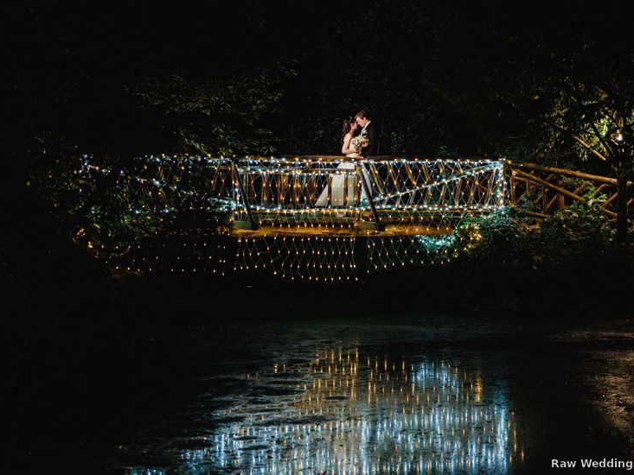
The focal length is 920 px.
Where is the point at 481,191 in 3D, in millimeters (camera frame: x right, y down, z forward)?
(4064, -1145, 22715)

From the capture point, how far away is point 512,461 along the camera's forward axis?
6327 mm

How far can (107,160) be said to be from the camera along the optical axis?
34.3 feet

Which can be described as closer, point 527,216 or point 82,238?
point 82,238

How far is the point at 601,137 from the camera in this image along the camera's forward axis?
1710 centimetres

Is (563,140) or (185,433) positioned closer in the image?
(185,433)

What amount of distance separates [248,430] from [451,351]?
4473 millimetres

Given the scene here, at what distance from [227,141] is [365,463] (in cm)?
1456

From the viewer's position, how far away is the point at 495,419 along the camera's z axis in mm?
7555

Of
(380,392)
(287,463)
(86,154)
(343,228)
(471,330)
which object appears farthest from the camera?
(343,228)

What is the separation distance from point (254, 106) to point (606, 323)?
11.5 meters

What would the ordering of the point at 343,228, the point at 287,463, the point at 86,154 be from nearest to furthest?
the point at 287,463 < the point at 86,154 < the point at 343,228

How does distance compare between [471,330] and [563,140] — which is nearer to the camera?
[471,330]

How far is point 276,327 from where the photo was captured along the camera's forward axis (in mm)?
13645

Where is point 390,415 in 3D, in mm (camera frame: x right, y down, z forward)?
(618, 1502, 7741)

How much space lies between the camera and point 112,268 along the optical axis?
518 inches

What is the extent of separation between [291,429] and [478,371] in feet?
10.2

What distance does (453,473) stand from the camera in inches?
240

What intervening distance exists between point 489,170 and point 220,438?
1522 centimetres

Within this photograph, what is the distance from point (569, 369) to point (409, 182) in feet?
54.0

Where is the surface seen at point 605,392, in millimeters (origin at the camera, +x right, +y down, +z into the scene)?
(2647, 1423, 8388)

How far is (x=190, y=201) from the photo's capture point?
11239 millimetres

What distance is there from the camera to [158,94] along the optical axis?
20268 mm
